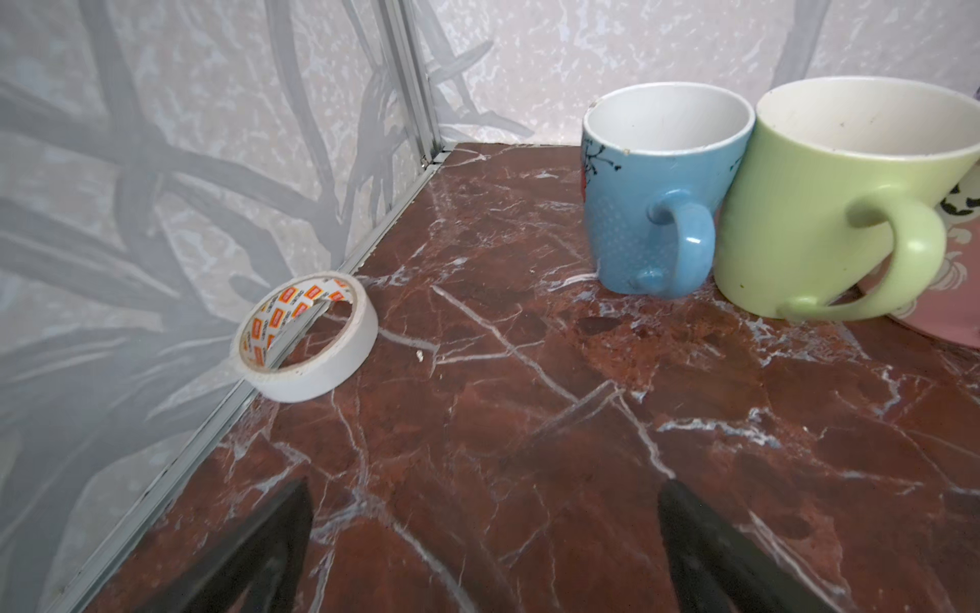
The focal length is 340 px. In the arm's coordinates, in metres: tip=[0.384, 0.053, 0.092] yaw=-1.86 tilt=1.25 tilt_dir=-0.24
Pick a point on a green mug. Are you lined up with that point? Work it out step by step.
Green mug: at (801, 207)
Where the gripper would land if it went straight down: (512, 566)
Gap right in the image ≈ 0.147 m
Gap up in the image ≈ 0.109 m
Image right, in the arm's axes = (cos(yaw), sin(yaw)) = (cos(-1.86), sin(-1.86)) = (-0.285, -0.958)
Image up, in the arm's axes = (-sin(yaw), cos(yaw)) = (0.958, -0.285)
Move = gap right · image right + gap up · image up = 0.147 · (-0.285, -0.958) + 0.109 · (0.958, -0.285) = (0.063, -0.172) m
Target = tip + move = (0.384, 0.053) + (0.063, -0.172) = (0.447, -0.119) m
Distance to move = √(0.063² + (-0.172)²) = 0.183 m
Lined up (within 0.02 m)? 0.183 ≥ 0.02, so no
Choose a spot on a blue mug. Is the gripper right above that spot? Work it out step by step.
Blue mug: at (665, 135)
Where the gripper would land if it went straight down: (512, 566)
Gap right in the image ≈ 0.114 m
Gap up in the image ≈ 0.188 m
Image right, in the arm's axes = (cos(yaw), sin(yaw)) = (cos(-1.86), sin(-1.86)) = (-0.285, -0.958)
Image up, in the arm's axes = (-sin(yaw), cos(yaw)) = (0.958, -0.285)
Move = gap right · image right + gap up · image up = 0.114 · (-0.285, -0.958) + 0.188 · (0.958, -0.285) = (0.148, -0.163) m
Target = tip + move = (0.384, 0.053) + (0.148, -0.163) = (0.532, -0.110) m
Distance to move = √(0.148² + (-0.163)²) = 0.220 m
Lined up (within 0.02 m)? 0.220 ≥ 0.02, so no
